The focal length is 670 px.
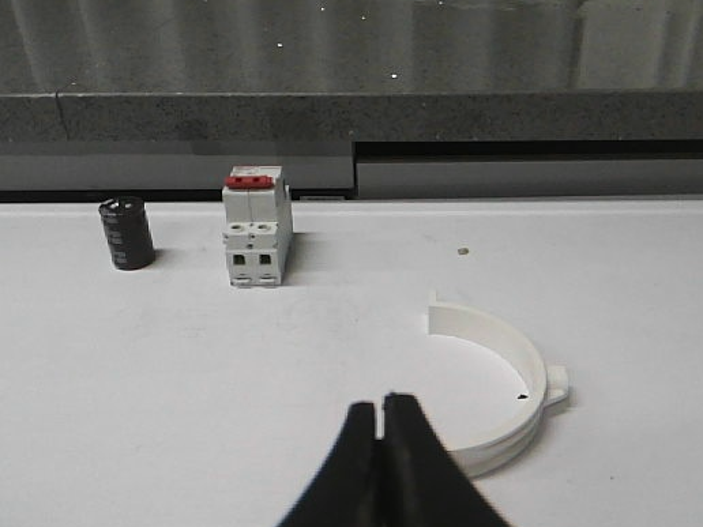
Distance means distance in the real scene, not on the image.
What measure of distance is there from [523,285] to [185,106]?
289 mm

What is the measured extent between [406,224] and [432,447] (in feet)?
1.485

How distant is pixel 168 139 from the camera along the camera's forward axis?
539mm

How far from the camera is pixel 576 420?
34.8 centimetres

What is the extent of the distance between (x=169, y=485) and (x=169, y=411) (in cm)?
5.2

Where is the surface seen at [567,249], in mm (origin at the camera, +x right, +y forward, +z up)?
(162, 498, 10)

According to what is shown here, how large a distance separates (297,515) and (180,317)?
378mm

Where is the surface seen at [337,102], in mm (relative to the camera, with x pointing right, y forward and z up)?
(-11, 517, 123)

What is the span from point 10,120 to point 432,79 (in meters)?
0.333

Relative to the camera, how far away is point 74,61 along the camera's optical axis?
24.00 inches

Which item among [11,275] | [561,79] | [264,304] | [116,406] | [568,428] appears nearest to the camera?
[568,428]

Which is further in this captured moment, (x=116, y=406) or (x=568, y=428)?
(x=116, y=406)

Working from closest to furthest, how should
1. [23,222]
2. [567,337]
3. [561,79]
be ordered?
[567,337], [561,79], [23,222]

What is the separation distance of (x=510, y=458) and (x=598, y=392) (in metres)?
0.075

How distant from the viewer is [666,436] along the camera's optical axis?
0.336 m

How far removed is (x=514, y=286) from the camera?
458 mm

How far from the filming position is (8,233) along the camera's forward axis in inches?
21.71

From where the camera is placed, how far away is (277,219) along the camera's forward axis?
18.04 inches

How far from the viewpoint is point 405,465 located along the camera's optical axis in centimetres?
9.0

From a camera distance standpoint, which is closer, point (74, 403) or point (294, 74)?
point (74, 403)

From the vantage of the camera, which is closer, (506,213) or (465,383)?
(465,383)

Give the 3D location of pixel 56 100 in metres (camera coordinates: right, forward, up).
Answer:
(-0.225, 0.528, 0.125)

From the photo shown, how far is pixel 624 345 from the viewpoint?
399 mm
